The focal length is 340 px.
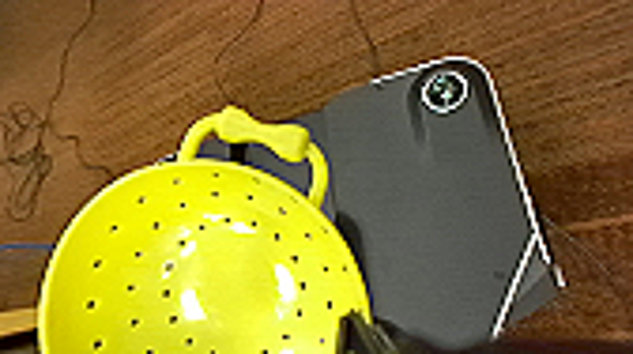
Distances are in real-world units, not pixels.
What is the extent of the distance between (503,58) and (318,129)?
38.9 cm

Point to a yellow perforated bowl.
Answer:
[197,269]

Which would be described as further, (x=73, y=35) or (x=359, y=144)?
(x=73, y=35)

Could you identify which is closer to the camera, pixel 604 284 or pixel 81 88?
pixel 604 284

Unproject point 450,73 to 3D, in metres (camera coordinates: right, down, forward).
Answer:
(0.172, -0.133, 0.436)

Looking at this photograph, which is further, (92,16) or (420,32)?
(92,16)

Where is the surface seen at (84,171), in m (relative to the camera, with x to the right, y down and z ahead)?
(-0.798, -0.019, 1.176)

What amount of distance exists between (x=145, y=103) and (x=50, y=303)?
106.4 centimetres

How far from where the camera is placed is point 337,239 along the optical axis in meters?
0.14

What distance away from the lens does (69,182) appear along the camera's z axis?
47.55 inches

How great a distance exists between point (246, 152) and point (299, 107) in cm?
22.8

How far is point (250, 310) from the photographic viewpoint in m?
0.15

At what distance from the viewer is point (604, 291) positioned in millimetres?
555

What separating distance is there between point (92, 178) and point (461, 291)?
121.1cm

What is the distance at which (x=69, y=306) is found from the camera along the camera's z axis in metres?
0.13

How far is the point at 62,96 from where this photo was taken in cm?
126.6

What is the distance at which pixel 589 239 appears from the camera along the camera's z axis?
0.57 meters

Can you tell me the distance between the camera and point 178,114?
0.99 metres
